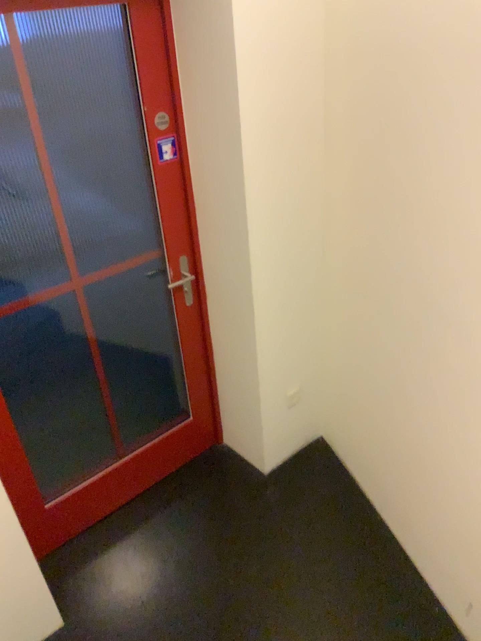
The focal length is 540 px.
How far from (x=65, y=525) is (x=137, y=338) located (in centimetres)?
147

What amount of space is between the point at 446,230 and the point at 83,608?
1.87 m

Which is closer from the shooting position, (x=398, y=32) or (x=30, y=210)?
(x=398, y=32)

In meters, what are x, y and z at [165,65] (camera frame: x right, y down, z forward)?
(-0.25, -0.85, 1.85)

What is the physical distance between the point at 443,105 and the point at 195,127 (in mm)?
887

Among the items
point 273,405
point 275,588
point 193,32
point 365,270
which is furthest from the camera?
point 273,405

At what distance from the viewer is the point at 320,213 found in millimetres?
2119

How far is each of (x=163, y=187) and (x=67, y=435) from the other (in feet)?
5.09

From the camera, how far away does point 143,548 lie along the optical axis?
2256 mm

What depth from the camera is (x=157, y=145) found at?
2.00m

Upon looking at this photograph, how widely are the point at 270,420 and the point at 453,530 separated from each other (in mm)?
904

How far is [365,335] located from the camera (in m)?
2.04

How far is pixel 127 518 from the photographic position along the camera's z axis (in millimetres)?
2400

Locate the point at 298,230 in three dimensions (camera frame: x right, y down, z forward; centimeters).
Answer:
(23, -32, 208)

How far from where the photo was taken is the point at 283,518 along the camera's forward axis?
7.67 feet

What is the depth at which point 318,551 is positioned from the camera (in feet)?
7.17

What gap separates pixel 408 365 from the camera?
179 cm

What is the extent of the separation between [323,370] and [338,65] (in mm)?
1323

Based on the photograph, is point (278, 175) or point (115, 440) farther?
point (115, 440)

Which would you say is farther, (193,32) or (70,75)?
(70,75)

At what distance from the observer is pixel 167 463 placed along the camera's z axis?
2.57m

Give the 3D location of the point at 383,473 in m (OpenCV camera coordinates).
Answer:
(0.58, 0.64, 2.16)

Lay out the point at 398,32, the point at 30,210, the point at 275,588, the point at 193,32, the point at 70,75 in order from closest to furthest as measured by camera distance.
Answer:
the point at 398,32 < the point at 193,32 < the point at 275,588 < the point at 70,75 < the point at 30,210
